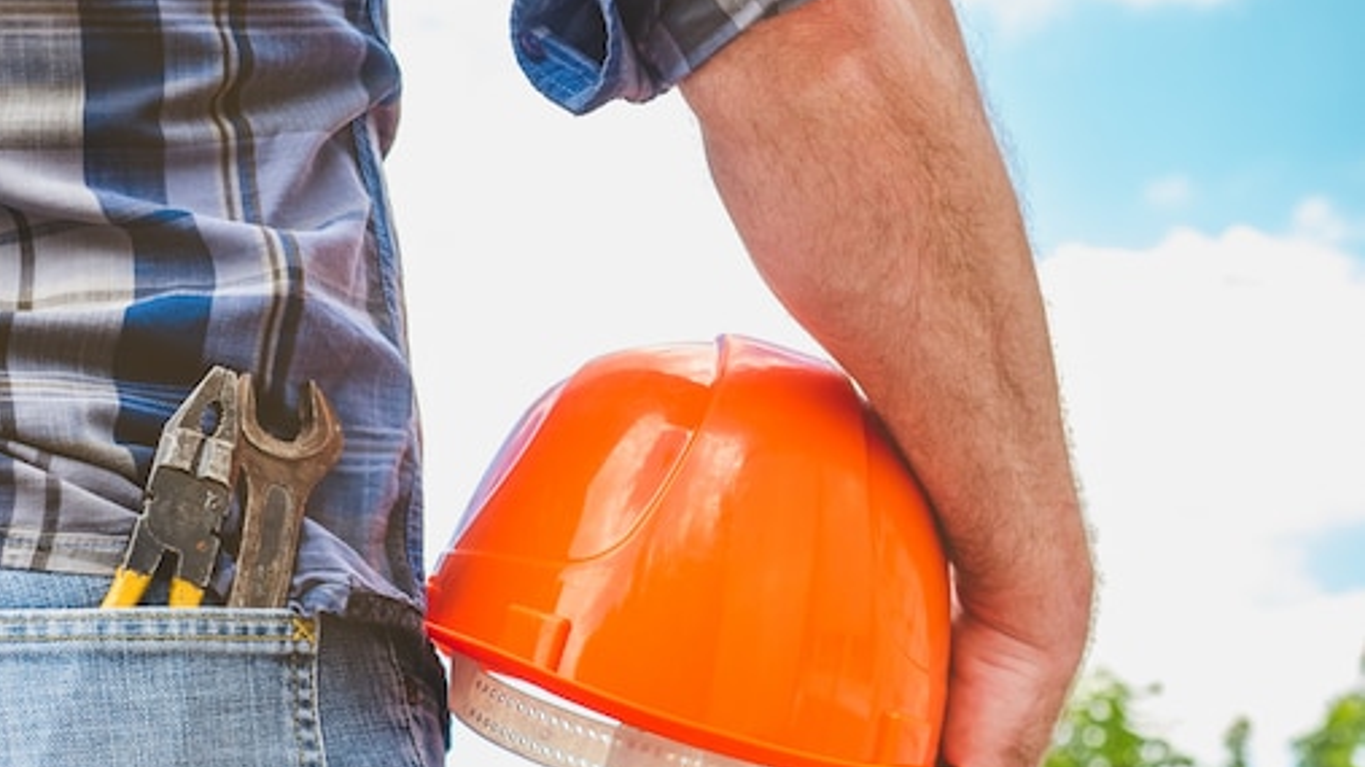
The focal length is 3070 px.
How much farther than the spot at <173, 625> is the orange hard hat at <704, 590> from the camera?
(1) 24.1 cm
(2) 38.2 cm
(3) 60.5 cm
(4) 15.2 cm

4

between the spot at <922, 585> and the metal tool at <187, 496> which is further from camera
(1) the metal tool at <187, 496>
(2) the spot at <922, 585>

2

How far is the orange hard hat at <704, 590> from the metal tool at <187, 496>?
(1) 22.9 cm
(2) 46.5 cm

1

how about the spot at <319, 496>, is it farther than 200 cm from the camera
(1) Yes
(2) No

2

